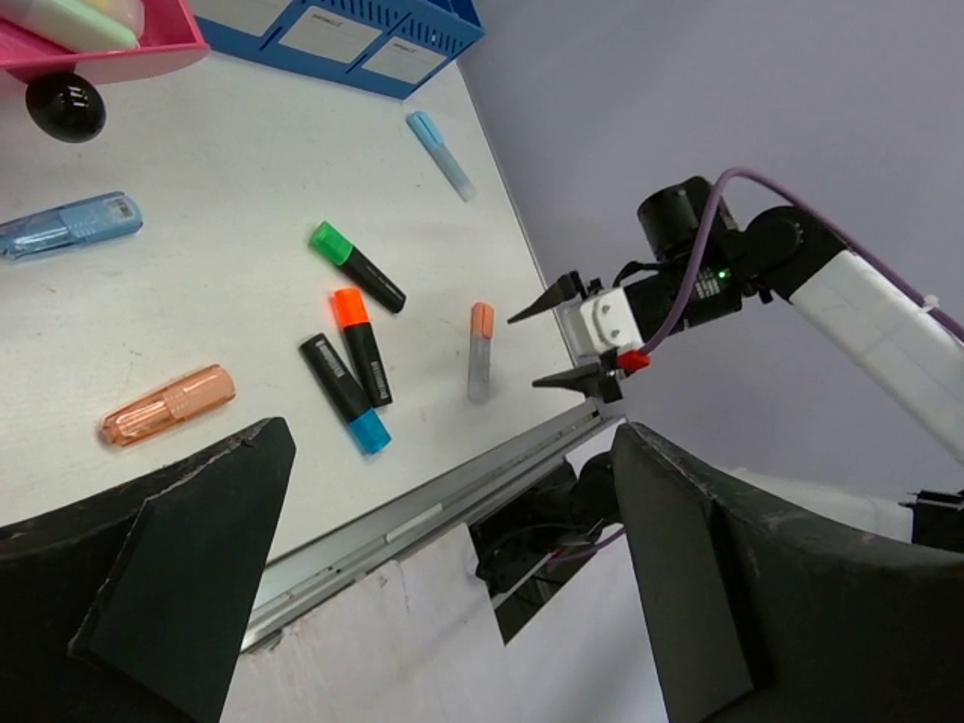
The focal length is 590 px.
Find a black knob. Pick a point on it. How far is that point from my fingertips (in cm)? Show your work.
Where the fingertips would meet: at (449, 434), depth ~ 14.9 cm
Black knob: at (65, 104), depth ~ 26.3 cm
Ahead = object depth - fingertip depth = 26.3 - 14.9 = 11.4 cm
Right of the fingertips ~ -17.7 cm
Down from the fingertips ~ -13.5 cm
Total distance = sqrt(ahead**2 + right**2 + down**2) = sqrt(11.4**2 + (-17.7)**2 + (-13.5)**2) = 25.0 cm
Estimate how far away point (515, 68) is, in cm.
84.6
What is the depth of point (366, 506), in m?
0.470
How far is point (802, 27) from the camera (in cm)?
64.9
